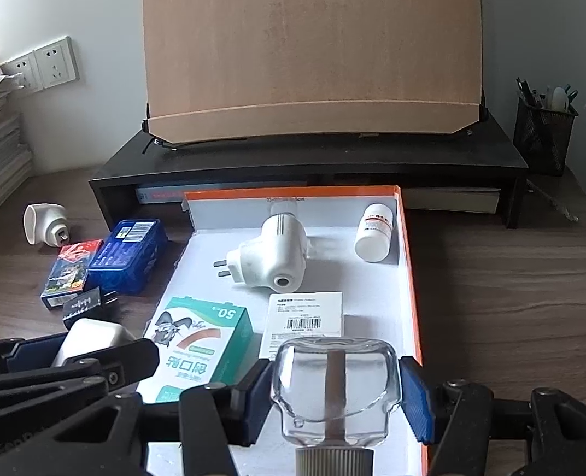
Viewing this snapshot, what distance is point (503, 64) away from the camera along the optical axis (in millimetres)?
483

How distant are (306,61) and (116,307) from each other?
32.2cm

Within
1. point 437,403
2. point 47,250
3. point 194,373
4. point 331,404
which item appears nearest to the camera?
point 437,403

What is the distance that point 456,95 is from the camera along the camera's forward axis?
1.306 feet

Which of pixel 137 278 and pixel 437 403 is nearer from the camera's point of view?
pixel 437 403

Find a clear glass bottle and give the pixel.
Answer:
(337, 391)

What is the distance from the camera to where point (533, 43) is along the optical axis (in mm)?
453

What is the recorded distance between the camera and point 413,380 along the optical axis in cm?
10.8

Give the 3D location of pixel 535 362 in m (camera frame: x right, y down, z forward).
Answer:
(0.187, 0.094, 0.264)

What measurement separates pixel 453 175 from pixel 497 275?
0.377ft

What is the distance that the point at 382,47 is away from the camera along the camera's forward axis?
0.395m

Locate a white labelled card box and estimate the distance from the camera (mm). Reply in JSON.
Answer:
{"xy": [306, 317], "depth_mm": 297}

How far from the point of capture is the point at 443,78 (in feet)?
1.296

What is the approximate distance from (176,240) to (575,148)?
599 mm

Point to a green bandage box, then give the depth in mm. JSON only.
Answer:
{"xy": [201, 351], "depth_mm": 278}

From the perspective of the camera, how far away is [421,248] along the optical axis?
15.42 inches

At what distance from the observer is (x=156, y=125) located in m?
0.459

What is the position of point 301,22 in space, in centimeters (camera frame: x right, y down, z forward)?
(0.4, -23.5, 40.1)

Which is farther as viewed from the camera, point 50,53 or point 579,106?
point 50,53

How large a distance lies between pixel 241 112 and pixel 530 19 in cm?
41.2
